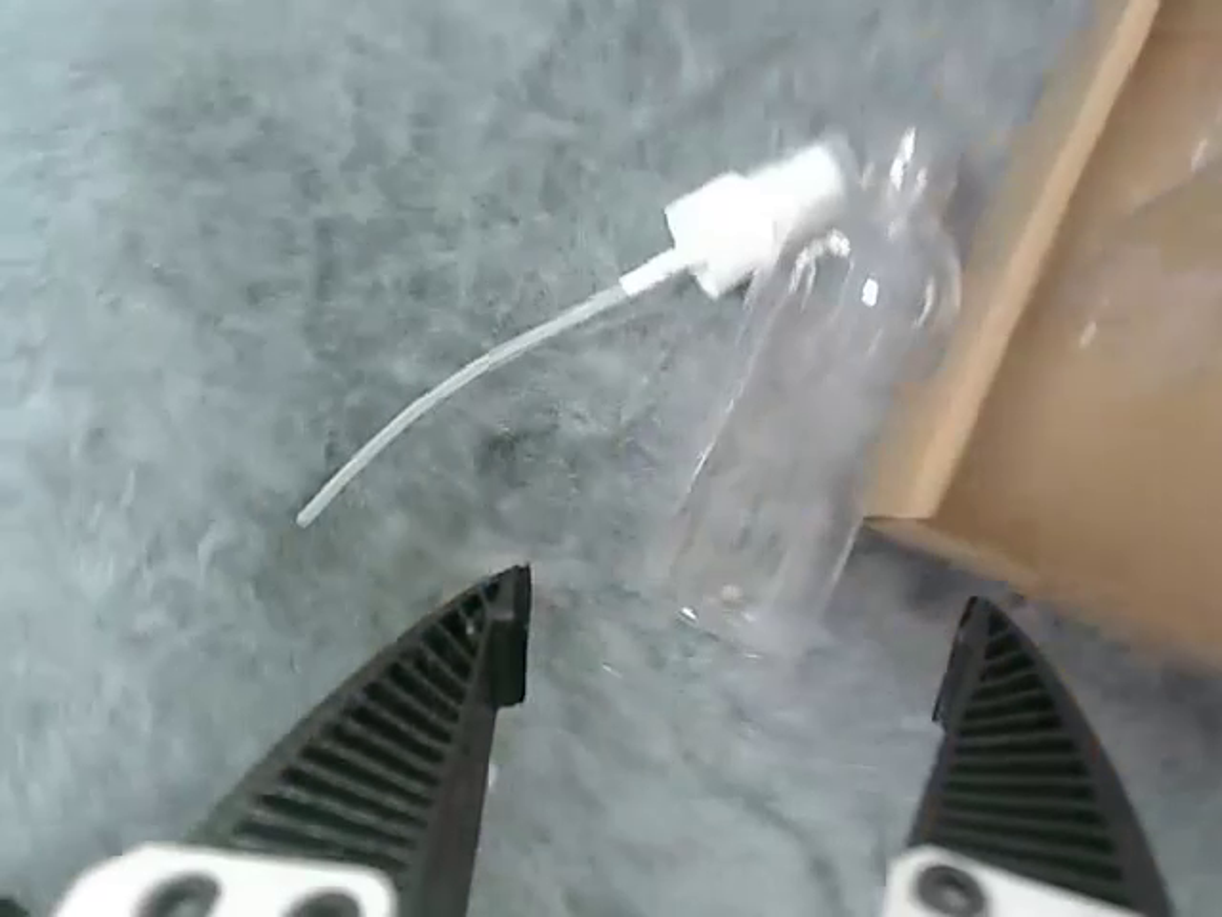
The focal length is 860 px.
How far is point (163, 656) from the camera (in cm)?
22.1
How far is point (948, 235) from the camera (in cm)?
20.7
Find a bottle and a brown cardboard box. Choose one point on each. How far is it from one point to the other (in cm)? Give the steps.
Bottle: pixel (850, 314), depth ~ 20.8 cm
Brown cardboard box: pixel (1062, 476), depth ~ 20.7 cm
Gap across the image ~ 6.4 cm
Depth gap = 20.8 - 20.7 = 0.1 cm
Total distance = sqrt(gap across the image**2 + depth gap**2) = sqrt(6.4**2 + 0.1**2) = 6.4 cm
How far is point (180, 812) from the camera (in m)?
0.22
